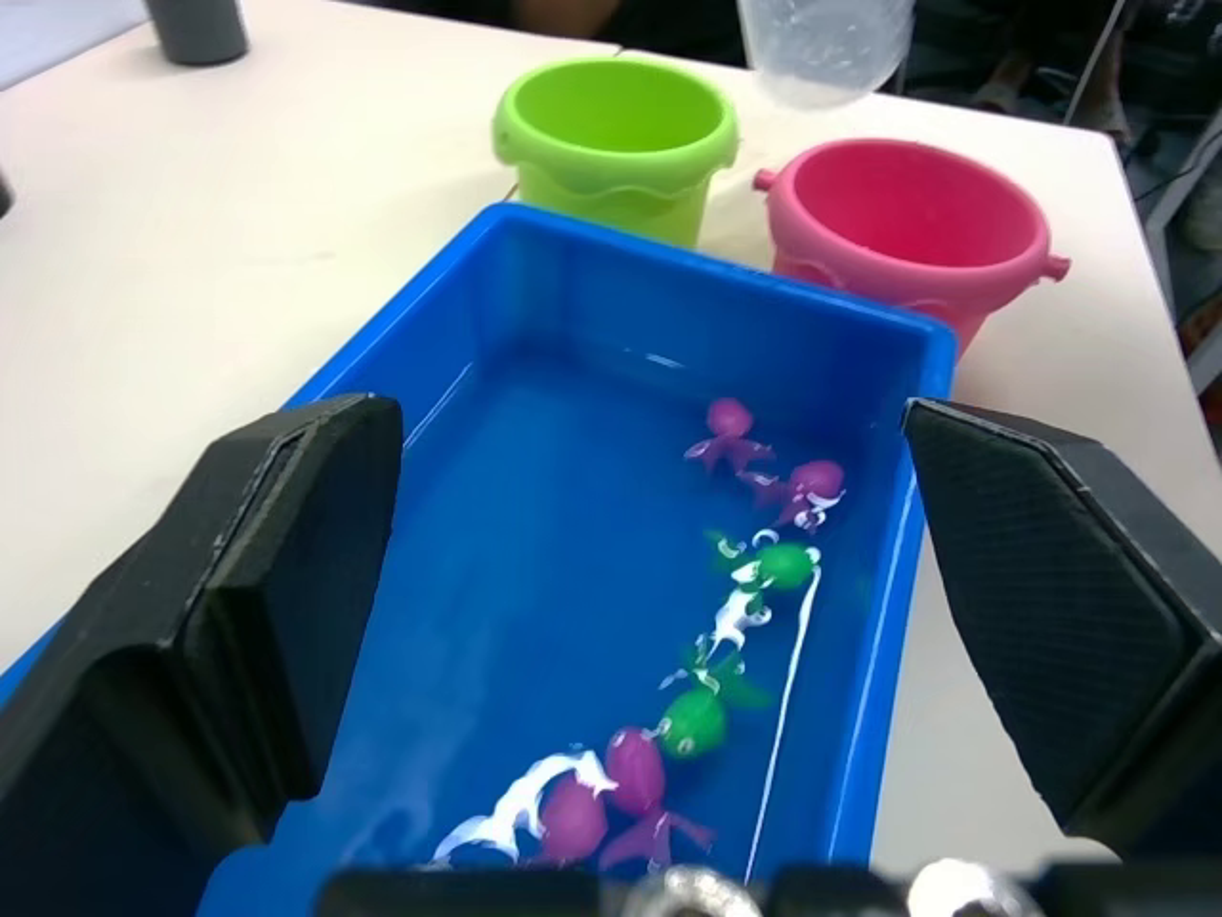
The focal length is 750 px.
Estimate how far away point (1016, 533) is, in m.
0.074
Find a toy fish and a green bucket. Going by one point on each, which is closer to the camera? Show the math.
Toy fish: pixel (732, 421), depth ≈ 31.2 cm
Green bucket: pixel (587, 119), depth ≈ 39.6 cm
Depths: 31.2 < 39.6
Closer to the camera: toy fish
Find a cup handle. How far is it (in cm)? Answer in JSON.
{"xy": [1058, 266], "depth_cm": 29.5}
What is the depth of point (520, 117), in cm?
32.9
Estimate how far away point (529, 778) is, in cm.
21.6
